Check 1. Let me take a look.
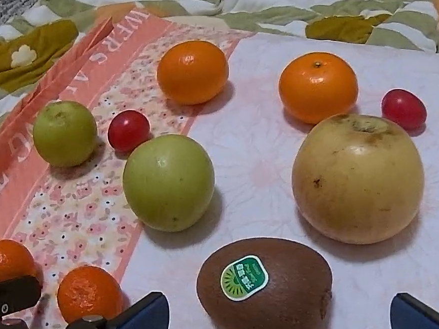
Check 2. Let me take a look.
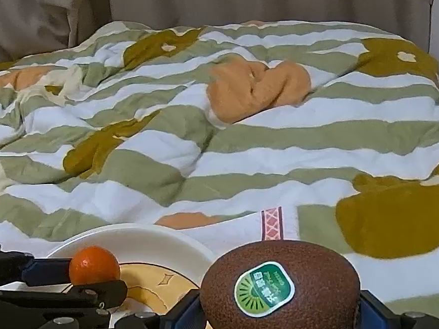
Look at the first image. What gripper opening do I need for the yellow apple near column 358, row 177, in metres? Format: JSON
{"value_m": 0.070}
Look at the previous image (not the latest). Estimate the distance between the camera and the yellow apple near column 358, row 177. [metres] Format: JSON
{"value_m": 0.172}
